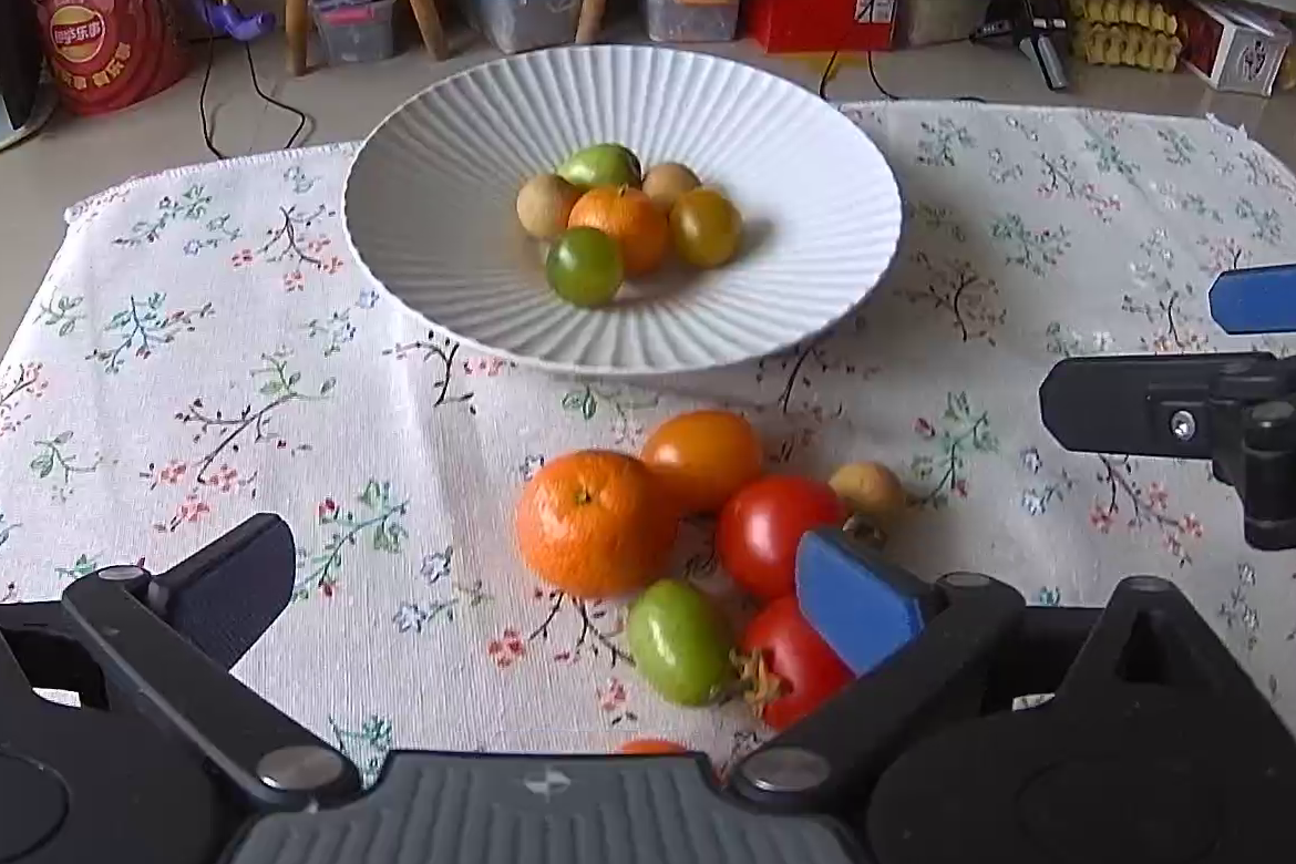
- What's the length of the vector from the longan at (867, 486) to the white ribbed plate at (461, 157) in cm?
- approximately 20.9 cm
- What's the minimum gripper opening that fits around the mandarin in cm?
- approximately 4.3 cm
- Next: the floral cloth or the red bucket, which is closer to the camera?
- the floral cloth
- closer one? the longan / the white ribbed plate
- the longan
- How far off is the red bucket at (112, 24) from the green fruit at (679, 641) in cm?
- approximately 124.2 cm
